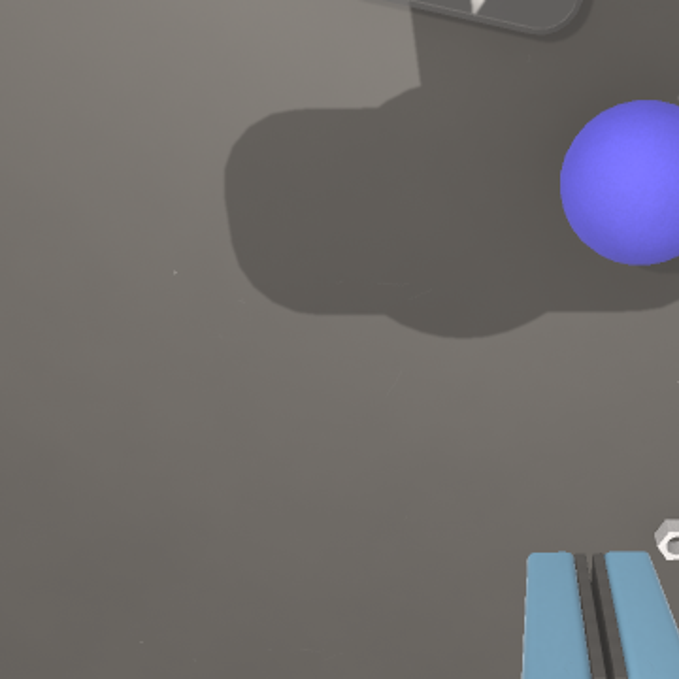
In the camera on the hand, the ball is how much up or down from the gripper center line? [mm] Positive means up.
22
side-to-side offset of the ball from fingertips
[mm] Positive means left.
-26
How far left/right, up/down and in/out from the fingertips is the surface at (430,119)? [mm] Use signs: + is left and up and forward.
(27, 26, 156)
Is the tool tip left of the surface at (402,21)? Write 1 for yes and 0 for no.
0
